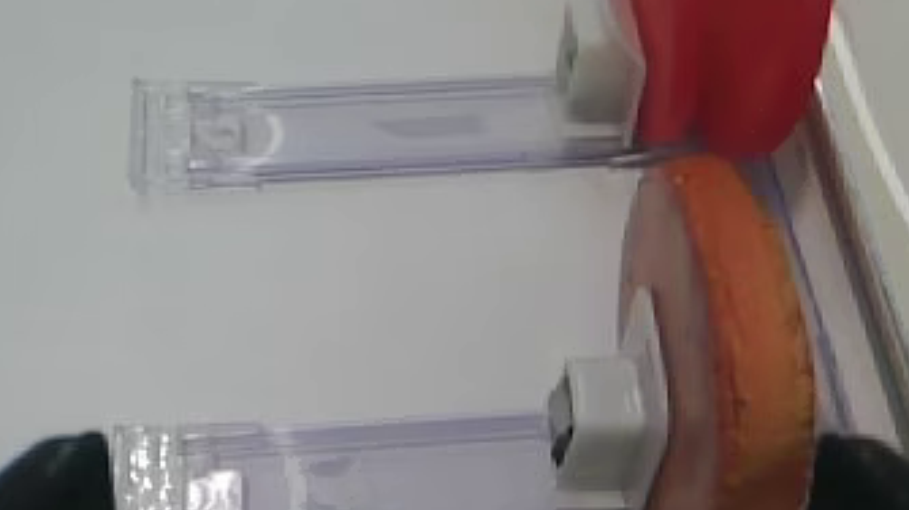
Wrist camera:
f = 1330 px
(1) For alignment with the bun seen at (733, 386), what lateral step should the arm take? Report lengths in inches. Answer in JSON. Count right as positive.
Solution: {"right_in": 2.1}
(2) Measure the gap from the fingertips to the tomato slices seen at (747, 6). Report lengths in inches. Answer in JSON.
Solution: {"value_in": 9.5}
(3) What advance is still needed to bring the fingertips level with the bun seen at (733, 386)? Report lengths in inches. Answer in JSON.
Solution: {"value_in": 4.6}
